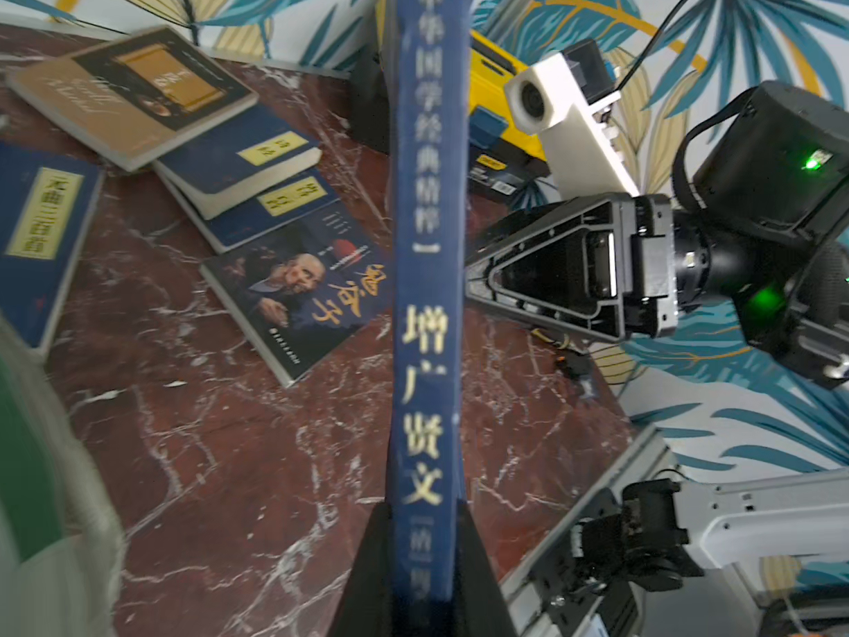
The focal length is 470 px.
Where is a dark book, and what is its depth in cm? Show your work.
Location: (302, 285)
Endpoints: (269, 233), (347, 337)
Span in the image = √((347 - 269)² + (337 - 233)²) = 130 px
Physical span ≈ 14.4 cm
Depth = focal length × physical span / span in the image = 470 × 14.4 / 130 = 52.1 cm
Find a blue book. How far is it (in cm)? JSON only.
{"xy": [251, 153], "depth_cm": 56.1}
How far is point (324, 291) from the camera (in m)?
0.539
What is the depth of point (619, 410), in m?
0.785
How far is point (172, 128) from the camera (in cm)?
51.9
